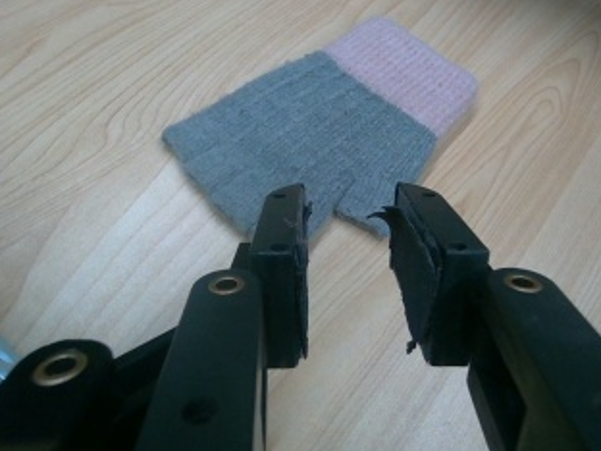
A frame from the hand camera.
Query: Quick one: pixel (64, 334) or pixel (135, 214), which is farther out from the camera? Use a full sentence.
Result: Between pixel (135, 214) and pixel (64, 334), the one lying at greater depth is pixel (135, 214).
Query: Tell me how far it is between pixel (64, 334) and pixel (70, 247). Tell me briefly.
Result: The distance separating pixel (64, 334) and pixel (70, 247) is roughly 37mm.
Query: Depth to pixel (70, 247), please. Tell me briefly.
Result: Pixel (70, 247) sits 181mm from the camera.
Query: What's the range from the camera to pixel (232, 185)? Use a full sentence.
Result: The distance between the camera and pixel (232, 185) comes out to 194mm.
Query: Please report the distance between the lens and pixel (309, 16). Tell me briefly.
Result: Pixel (309, 16) has a depth from the camera of 265mm.
